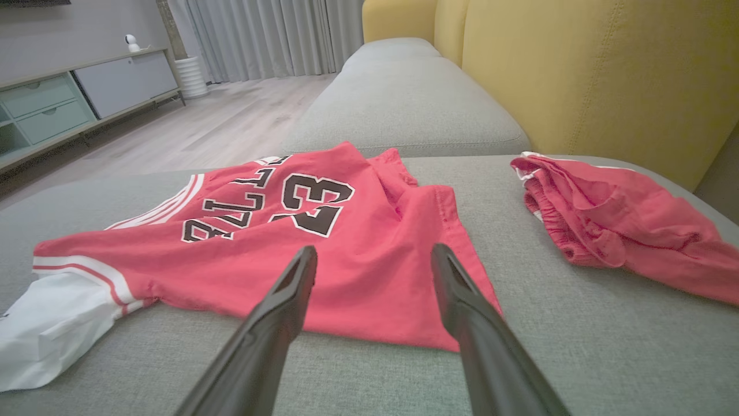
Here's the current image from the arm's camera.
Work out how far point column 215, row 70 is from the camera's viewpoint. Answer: Roughly 3.48 metres.
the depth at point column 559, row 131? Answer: Roughly 0.53 metres.
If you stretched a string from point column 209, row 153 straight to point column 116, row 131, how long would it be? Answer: Roughly 1.31 metres.
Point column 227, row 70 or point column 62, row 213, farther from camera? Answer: Point column 227, row 70.
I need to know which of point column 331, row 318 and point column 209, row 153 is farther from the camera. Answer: Point column 209, row 153.
